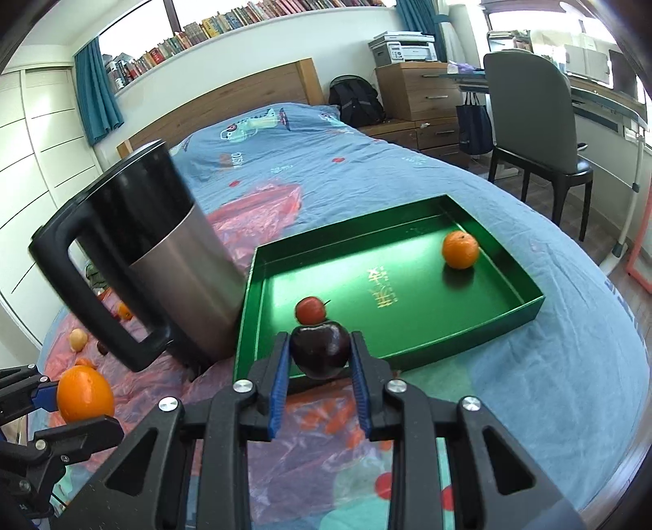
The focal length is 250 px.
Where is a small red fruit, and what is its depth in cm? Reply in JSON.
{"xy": [311, 310], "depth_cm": 24.8}
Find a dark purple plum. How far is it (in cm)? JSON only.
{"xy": [320, 348], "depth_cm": 10.3}
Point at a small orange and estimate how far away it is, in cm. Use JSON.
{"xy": [460, 249], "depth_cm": 23.9}
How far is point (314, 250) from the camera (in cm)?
36.5
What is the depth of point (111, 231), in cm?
14.8
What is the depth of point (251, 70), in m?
1.26
